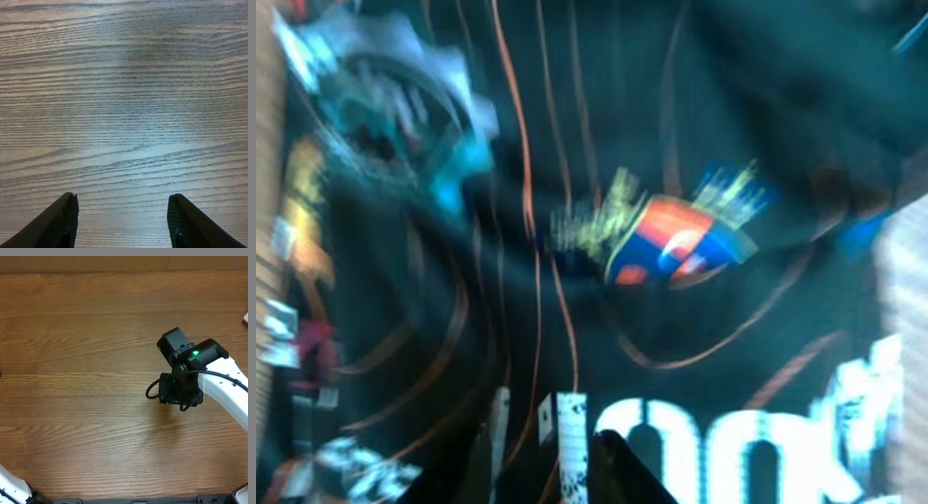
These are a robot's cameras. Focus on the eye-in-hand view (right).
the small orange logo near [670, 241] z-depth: 18.6 cm
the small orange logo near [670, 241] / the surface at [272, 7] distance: 16.0 cm
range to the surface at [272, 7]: 17.0 cm
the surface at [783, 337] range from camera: 19.3 cm
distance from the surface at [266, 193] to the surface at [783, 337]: 19.3 cm
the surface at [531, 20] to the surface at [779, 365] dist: 15.0 cm
